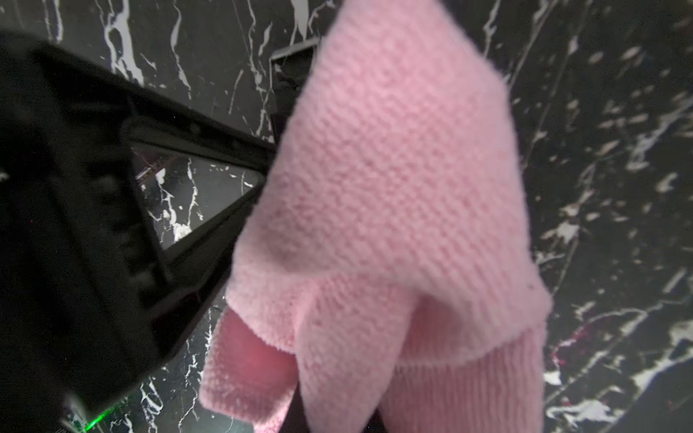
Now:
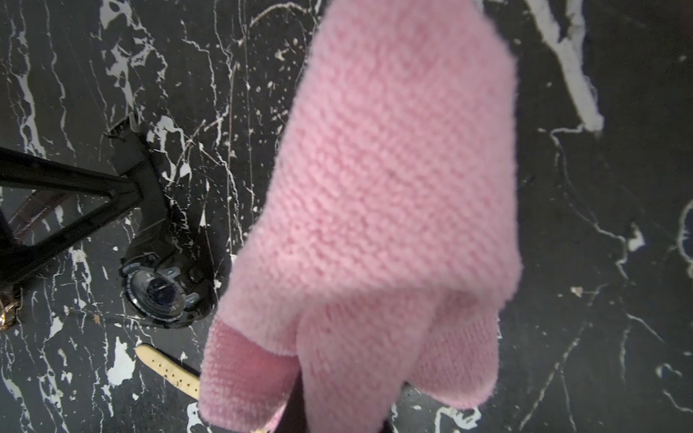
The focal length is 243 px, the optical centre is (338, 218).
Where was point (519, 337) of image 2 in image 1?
out of view
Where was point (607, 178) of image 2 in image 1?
out of view
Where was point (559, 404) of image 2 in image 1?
out of view
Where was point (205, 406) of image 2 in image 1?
moved
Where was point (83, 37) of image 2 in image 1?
out of view
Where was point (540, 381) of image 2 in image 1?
out of view
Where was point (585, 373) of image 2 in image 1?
out of view
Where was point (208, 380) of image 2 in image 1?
moved
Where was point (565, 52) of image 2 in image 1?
out of view
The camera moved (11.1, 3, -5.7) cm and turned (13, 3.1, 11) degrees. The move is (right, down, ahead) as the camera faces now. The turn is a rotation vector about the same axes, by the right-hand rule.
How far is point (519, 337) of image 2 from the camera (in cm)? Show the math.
Same point in image 1: out of view, so can't triangulate
Depth ≈ 12.3 cm
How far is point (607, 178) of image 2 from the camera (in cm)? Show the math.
Same point in image 1: out of view, so can't triangulate
Depth ≈ 10.8 cm
